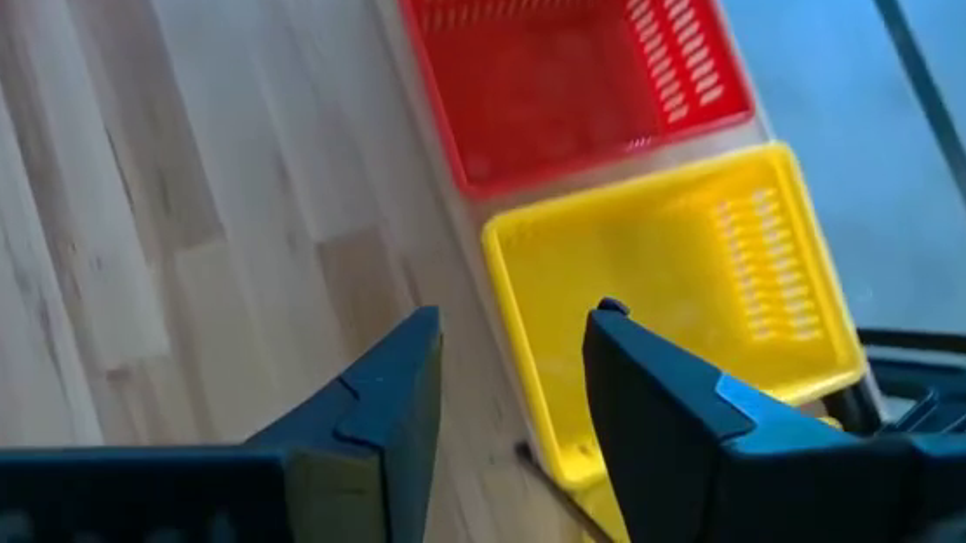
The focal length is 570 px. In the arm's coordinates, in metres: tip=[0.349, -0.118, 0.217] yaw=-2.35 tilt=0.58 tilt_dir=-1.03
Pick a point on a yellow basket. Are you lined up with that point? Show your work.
Yellow basket: at (679, 291)
Spot straight below the gripper: (421, 339)
Error right in the image ≈ 0.140 m
Error up in the image ≈ 0.026 m
Image right, in the arm's axes = (cos(yaw), sin(yaw)) = (cos(-2.35), sin(-2.35)) = (-0.703, -0.711)
Image up, in the arm's axes = (-sin(yaw), cos(yaw)) = (0.711, -0.703)
Move = error right * image right + error up * image up = 0.140 * (-0.703, -0.711) + 0.026 * (0.711, -0.703) = (-0.080, -0.118) m
Target = tip + move = (0.349, -0.118) + (-0.080, -0.118) = (0.269, -0.236) m
Length of the move = sqrt((-0.080)^2 + (-0.118)^2) = 0.143 m
Lined up (within 0.02 m)? 0.143 >= 0.02, so no
